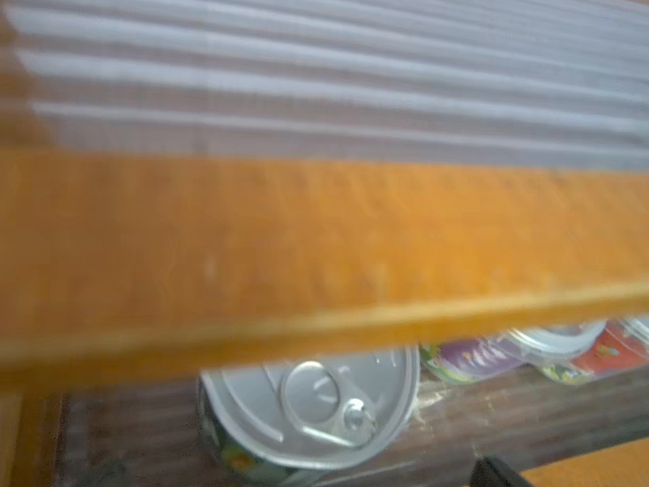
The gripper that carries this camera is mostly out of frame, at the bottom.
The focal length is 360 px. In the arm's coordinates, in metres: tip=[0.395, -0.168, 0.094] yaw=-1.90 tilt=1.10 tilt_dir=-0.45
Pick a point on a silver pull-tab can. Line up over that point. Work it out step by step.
Silver pull-tab can: at (311, 411)
Spot straight below the gripper: (295, 477)
Gap right in the image: about 0.006 m
Gap up in the image: about 0.017 m
Image right, in the arm's axes = (cos(yaw), sin(yaw)) = (cos(-1.90), sin(-1.90)) = (-0.323, -0.946)
Image up, in the arm's axes = (-sin(yaw), cos(yaw)) = (0.946, -0.323)
Move = gap right * image right + gap up * image up = 0.006 * (-0.323, -0.946) + 0.017 * (0.946, -0.323) = (0.014, -0.011) m
New position = tip + move = (0.395, -0.168) + (0.014, -0.011) = (0.409, -0.179) m
Length of the move = sqrt(0.014^2 + (-0.011)^2) = 0.018 m
Already lined up (within 0.02 m)? 0.018 < 0.02, so yes
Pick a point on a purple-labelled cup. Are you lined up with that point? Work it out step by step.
Purple-labelled cup: at (471, 356)
Spot straight below the gripper: (295, 477)
Gap right in the image: about 0.089 m
Gap up in the image: about 0.052 m
Image right, in the arm's axes = (cos(yaw), sin(yaw)) = (cos(-1.90), sin(-1.90)) = (-0.323, -0.946)
Image up, in the arm's axes = (-sin(yaw), cos(yaw)) = (0.946, -0.323)
Move = gap right * image right + gap up * image up = 0.089 * (-0.323, -0.946) + 0.052 * (0.946, -0.323) = (0.020, -0.101) m
New position = tip + move = (0.395, -0.168) + (0.020, -0.101) = (0.415, -0.269) m
Length of the move = sqrt(0.020^2 + (-0.101)^2) = 0.103 m
Lined up (within 0.02 m)? 0.103 >= 0.02, so no
